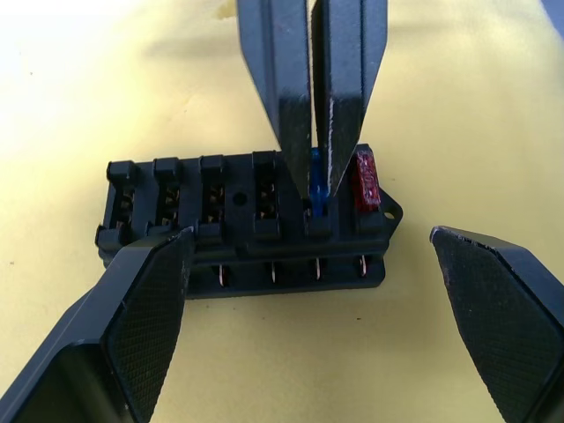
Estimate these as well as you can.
Given the spot at (186, 105) and the black fuse box located at (211, 216), the farther one from the lens is the spot at (186, 105).
The red fuse located at (366, 181) sits 104 mm from the camera.
The z-distance from the camera to the spot at (285, 210) is 110 mm.
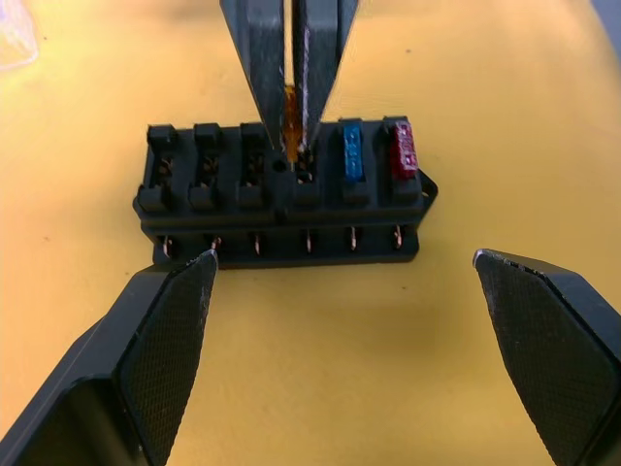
Given the spot at (545, 340) and the seated blue fuse located at (351, 154), the farther one from the lens is the seated blue fuse located at (351, 154).
The fuse box located at (282, 199) sits 123 mm from the camera.
The z-distance from the camera to the brown fuse located at (289, 120) is 104 mm.
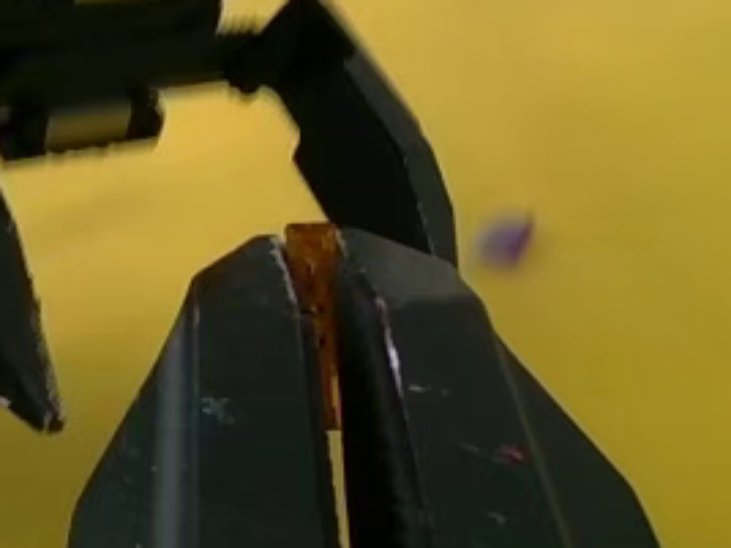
Given the spot at (53, 66) and the spot at (533, 227), the farther one from the lens is the spot at (533, 227).
The spot at (413, 462) sits 67 mm from the camera.
The z-distance from the camera to the purple fuse located at (508, 241) is 375 mm.
